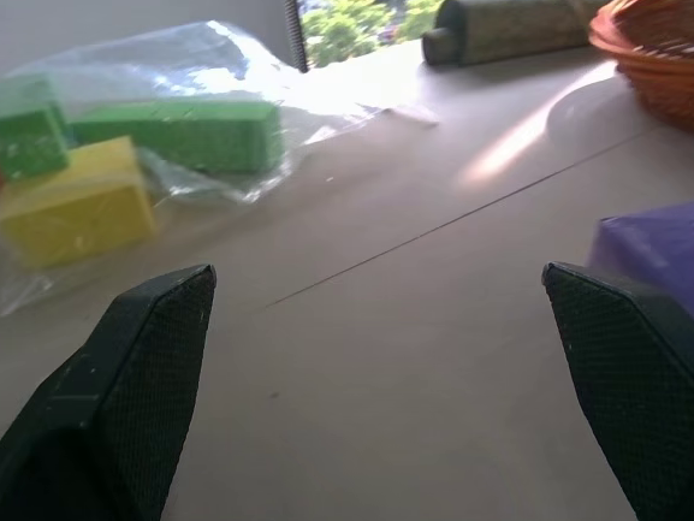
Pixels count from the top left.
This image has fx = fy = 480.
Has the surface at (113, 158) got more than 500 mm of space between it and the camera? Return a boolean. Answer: false
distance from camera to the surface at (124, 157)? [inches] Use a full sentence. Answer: From where the picture was taken, the surface at (124, 157) is about 13.8 in away.
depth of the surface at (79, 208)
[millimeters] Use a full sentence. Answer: The depth of the surface at (79, 208) is 319 mm.
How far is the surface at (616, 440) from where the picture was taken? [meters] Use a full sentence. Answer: The range from the camera to the surface at (616, 440) is 0.076 m.
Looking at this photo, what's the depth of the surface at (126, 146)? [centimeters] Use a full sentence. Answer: The range from the camera to the surface at (126, 146) is 36.2 cm.
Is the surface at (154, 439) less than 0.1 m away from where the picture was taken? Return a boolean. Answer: true
